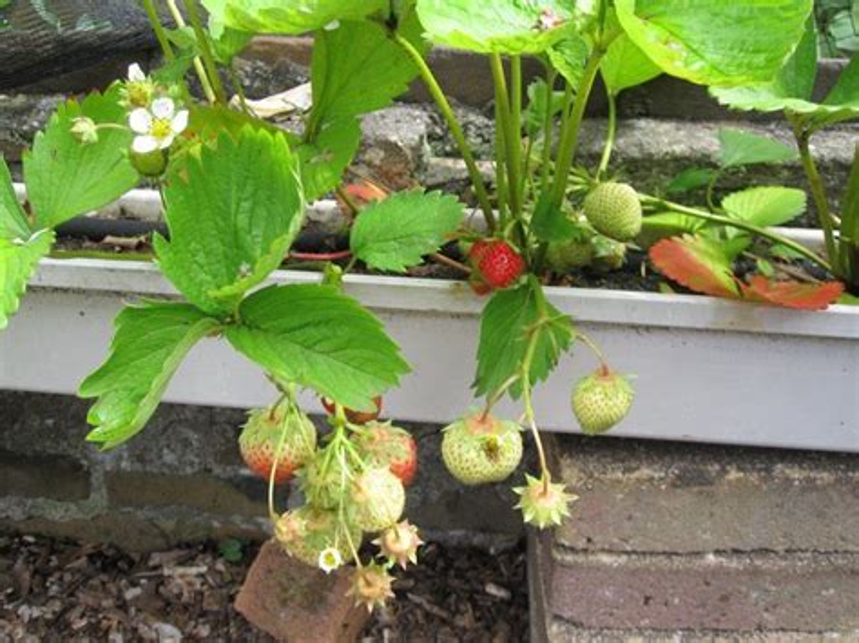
### Does the leaf stem located at (452, 127) appear deeper in the image than the small green strawberry located at (316, 535)?
yes

### What's the extra depth of point (196, 453) beyond the drooping fruit cluster located at (339, 489)? Answer in centimeters. Digits only.
36.7

### Give the depth of the unripe green strawberry located at (270, 439) relative to the camera. Answer in centimeters. Digits only.
71.8

### I want to know how far the leaf stem located at (452, 127) is from the green strawberry leaf located at (231, 218). Answer in centimeters. Digits only.
16.3

### What's the range from the camera to the green strawberry leaf located at (231, 218)? Answer in centimeters. Digits only.
69.5

### please estimate depth for point (57, 163)
Answer in centimeters. Digits only.
76.2

